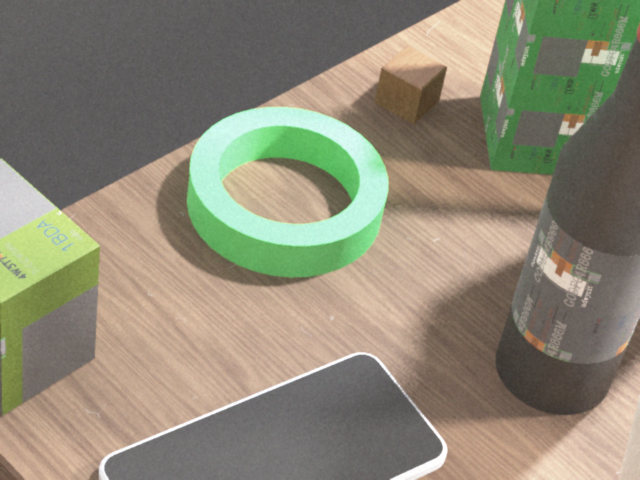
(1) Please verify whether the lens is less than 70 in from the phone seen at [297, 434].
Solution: Yes.
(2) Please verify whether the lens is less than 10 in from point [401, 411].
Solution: No.
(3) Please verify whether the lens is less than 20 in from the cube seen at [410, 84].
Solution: No.
